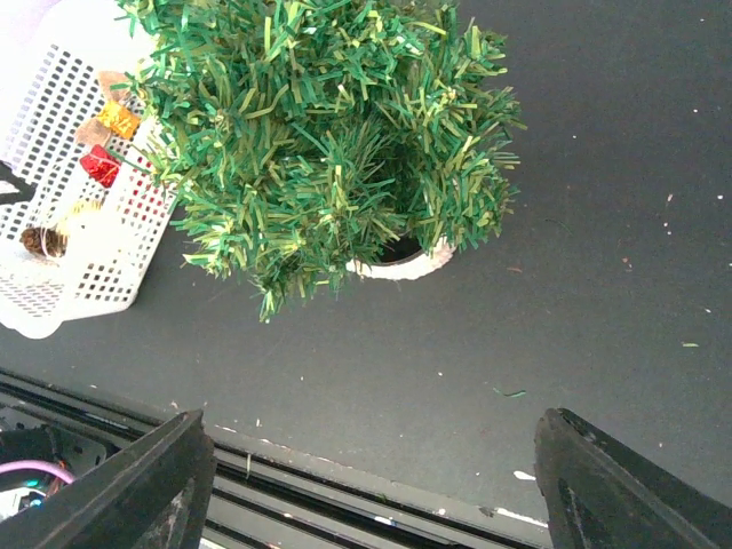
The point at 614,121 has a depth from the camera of 36 centimeters.
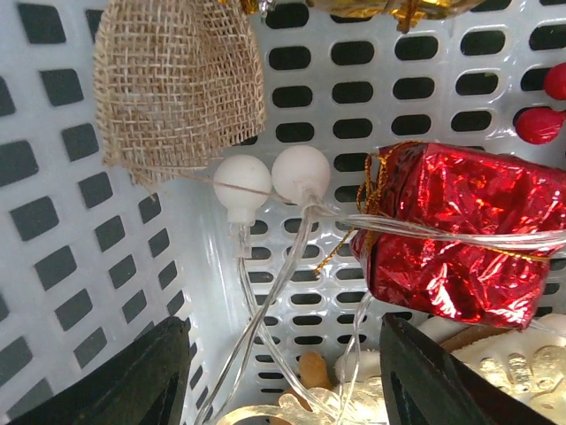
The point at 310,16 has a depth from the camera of 8 centimeters.
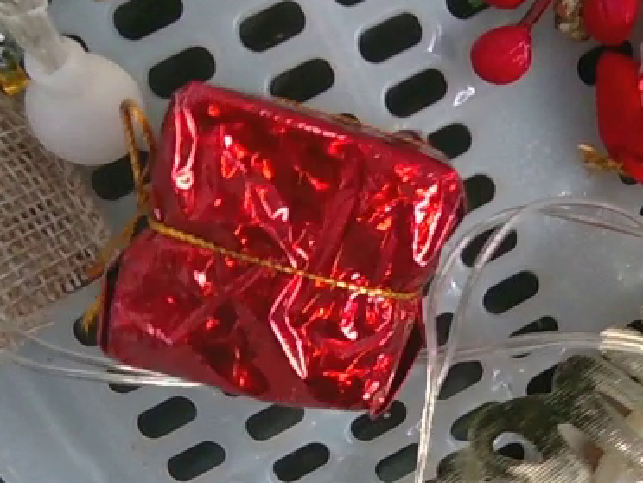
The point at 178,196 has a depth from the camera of 9 centimeters.
